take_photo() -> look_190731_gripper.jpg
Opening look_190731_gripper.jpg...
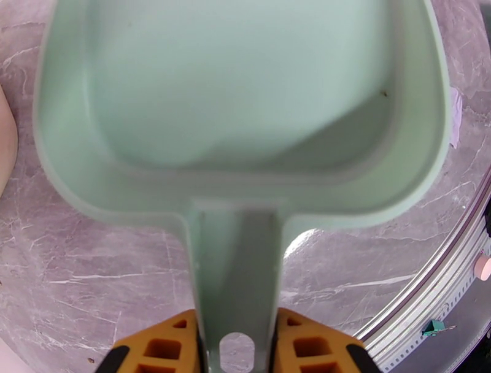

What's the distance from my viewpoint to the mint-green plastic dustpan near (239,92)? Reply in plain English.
The mint-green plastic dustpan near (239,92) sits about 8.2cm away.
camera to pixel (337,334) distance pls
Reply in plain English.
It's 6.8cm away.
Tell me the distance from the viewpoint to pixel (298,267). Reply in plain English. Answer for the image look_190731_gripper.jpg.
Depth: 22.4cm.
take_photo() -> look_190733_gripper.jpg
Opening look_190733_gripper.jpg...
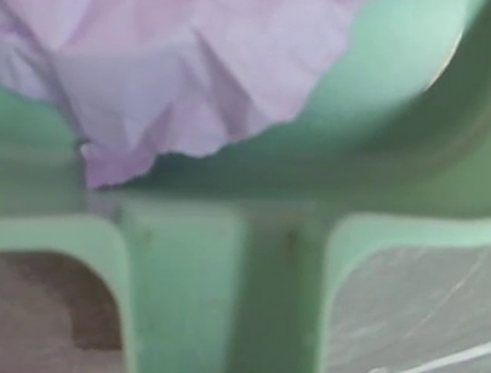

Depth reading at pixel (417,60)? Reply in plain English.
Pixel (417,60) sits about 9.0cm away.
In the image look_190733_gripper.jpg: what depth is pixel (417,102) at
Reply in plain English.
Estimated at 9.2cm.
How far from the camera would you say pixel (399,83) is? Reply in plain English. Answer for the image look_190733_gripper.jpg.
9.1cm or so.
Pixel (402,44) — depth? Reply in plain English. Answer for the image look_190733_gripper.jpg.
Close to 8.9cm.
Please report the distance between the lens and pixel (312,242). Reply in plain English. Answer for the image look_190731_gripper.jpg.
Somewhere near 22.0cm.
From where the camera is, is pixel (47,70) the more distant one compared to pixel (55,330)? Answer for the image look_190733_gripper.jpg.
no
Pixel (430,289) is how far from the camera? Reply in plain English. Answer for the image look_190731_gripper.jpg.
Somewhere near 26.1cm.
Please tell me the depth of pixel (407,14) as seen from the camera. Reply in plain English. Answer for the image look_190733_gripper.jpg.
8.7cm or so.
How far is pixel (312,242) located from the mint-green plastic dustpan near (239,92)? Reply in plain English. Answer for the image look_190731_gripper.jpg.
roughly 17.1cm
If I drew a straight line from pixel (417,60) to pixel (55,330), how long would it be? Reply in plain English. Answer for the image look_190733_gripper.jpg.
It comes to 9.1cm.
